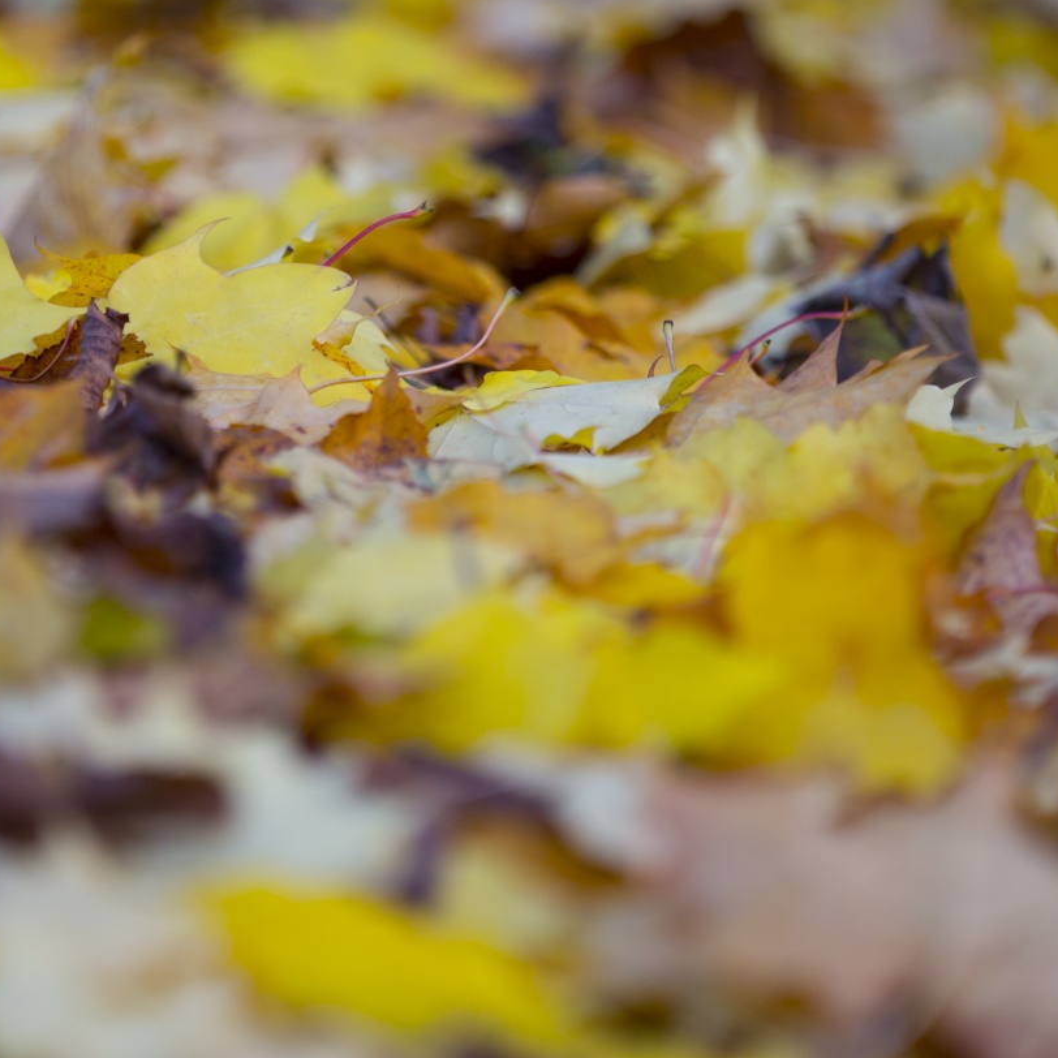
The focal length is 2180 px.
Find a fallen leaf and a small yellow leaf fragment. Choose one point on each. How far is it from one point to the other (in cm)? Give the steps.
Fallen leaf: pixel (927, 929), depth: about 46.9 cm
Small yellow leaf fragment: pixel (382, 967), depth: about 45.0 cm
Offset in the image plane: about 11.8 cm
Depth offset = 46.9 - 45.0 = 1.9 cm
Total distance = sqrt(offset in the image plane^2 + depth offset^2) = sqrt(11.8^2 + 1.9^2) = 12.0 cm
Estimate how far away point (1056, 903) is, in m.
0.472
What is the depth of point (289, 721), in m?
0.521
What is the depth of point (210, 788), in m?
0.490
